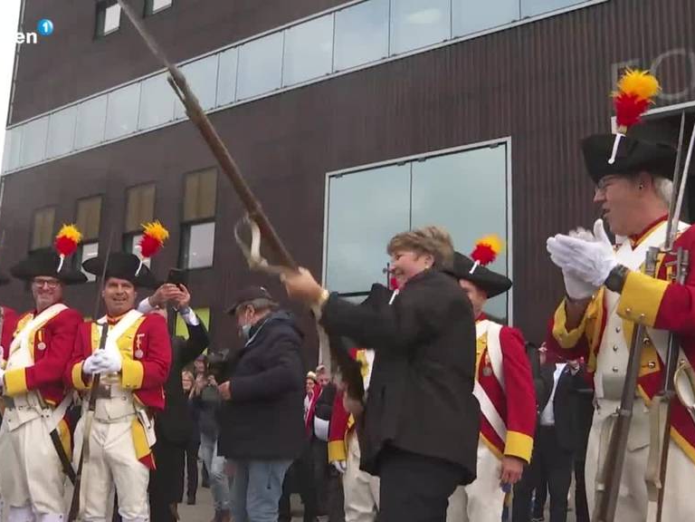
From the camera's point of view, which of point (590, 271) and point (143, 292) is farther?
point (143, 292)

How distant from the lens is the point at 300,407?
609 centimetres

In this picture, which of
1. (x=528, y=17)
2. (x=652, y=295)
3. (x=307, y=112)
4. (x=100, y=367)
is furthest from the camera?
(x=307, y=112)

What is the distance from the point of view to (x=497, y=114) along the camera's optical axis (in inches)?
483

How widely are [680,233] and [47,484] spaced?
14.4 ft

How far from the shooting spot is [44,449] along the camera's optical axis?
5.45 m

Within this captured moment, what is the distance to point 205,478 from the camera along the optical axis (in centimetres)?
1218

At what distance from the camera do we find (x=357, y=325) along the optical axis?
308cm

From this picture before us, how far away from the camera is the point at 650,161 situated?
302 cm

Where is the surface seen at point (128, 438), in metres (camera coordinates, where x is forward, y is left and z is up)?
(5.44, 1.48, -1.20)

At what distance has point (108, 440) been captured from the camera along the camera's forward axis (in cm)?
539

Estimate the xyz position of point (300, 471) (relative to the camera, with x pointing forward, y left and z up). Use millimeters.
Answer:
(8651, 502, -2262)

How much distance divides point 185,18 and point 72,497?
13996 mm

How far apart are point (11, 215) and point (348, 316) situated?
66.3 feet

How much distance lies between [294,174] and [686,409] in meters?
12.5

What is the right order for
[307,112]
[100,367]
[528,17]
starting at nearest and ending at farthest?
[100,367]
[528,17]
[307,112]

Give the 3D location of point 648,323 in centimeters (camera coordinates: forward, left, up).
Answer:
(262, -98, -20)

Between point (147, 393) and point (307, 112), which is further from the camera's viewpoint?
point (307, 112)

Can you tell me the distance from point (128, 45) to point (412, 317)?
17.1 meters

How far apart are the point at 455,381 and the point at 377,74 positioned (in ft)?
36.2

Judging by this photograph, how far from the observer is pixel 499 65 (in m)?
12.3

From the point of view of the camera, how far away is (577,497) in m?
7.59

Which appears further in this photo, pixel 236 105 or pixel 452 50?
pixel 236 105
